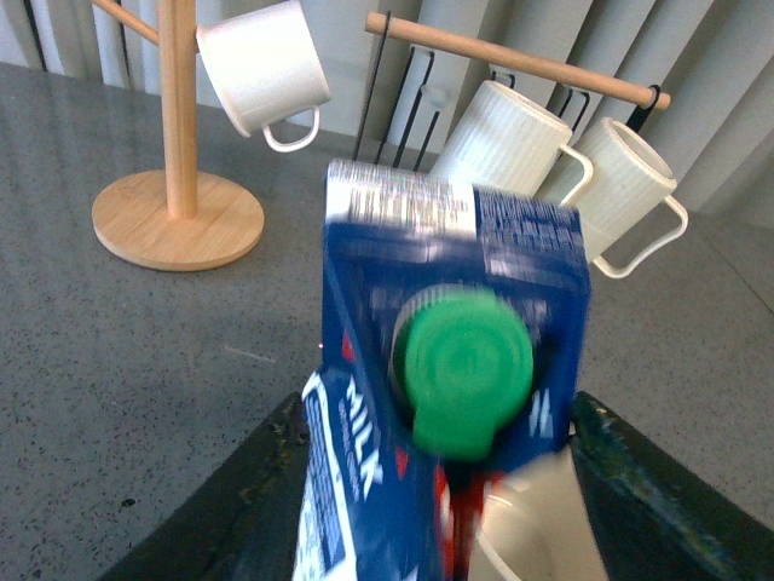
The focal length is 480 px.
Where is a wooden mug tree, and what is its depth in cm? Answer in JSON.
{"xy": [180, 180], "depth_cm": 36.4}
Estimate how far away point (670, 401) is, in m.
0.40
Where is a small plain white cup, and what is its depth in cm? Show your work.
Position in the image: (261, 67)
Opposite edges: (218, 98), (321, 63)
Size in pixels = √((321 - 218)² + (98 - 63)²) = 109 px
True size ≈ 6.9 cm
Distance = focal length × true size / size in pixels = 480 × 6.9 / 109 = 30.4 cm
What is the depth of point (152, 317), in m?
0.32
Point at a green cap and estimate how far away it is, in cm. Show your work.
Position in the image: (462, 363)
Opposite edges: (401, 380), (532, 367)
Size in pixels = √((532 - 401)² + (380 - 367)²) = 132 px
True size ≈ 2.5 cm
Distance = focal length × true size / size in pixels = 480 × 2.5 / 132 = 9.1 cm
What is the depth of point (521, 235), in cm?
10.6
